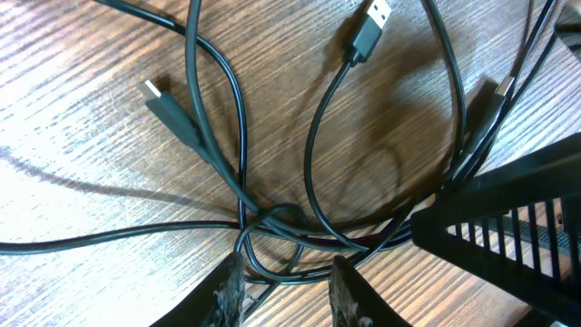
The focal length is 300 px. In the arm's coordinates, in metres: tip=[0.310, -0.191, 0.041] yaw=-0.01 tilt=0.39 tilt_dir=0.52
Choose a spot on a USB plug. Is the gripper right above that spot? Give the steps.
USB plug: at (358, 50)
Where the gripper would land: (253, 207)
Offset right in the image ≈ 0.047 m
Offset up in the image ≈ 0.072 m
Image right, in the arm's axes = (cos(yaw), sin(yaw)) = (cos(-0.01), sin(-0.01)) = (1.000, -0.010)
Image up, in the arm's axes = (-sin(yaw), cos(yaw)) = (0.010, 1.000)
Move = offset right · image right + offset up · image up = 0.047 · (1.000, -0.010) + 0.072 · (0.010, 1.000) = (0.048, 0.072) m
Goal = tip + move = (0.310, -0.191) + (0.048, 0.072) = (0.358, -0.119) m
Distance to move = √(0.048² + 0.072²) = 0.087 m
Lined up (within 0.02 m)? 0.087 ≥ 0.02, so no
